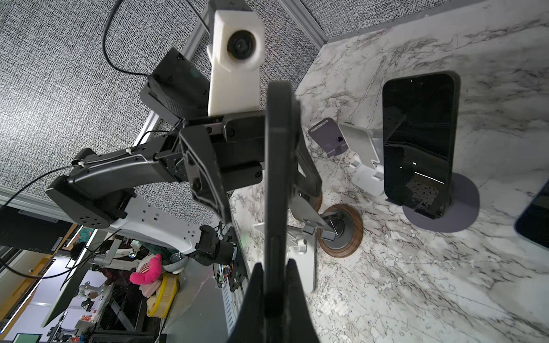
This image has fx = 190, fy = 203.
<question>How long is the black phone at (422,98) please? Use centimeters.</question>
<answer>14.4 centimetres</answer>
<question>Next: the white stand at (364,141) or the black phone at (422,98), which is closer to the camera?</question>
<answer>the black phone</answer>
